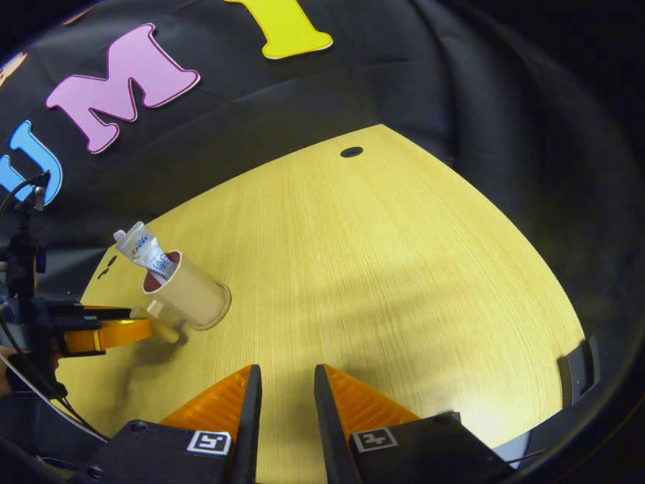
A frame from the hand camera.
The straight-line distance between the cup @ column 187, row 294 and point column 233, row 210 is 30.5cm.
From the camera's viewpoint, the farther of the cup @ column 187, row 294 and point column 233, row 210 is point column 233, row 210.
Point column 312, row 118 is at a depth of 57.3cm.
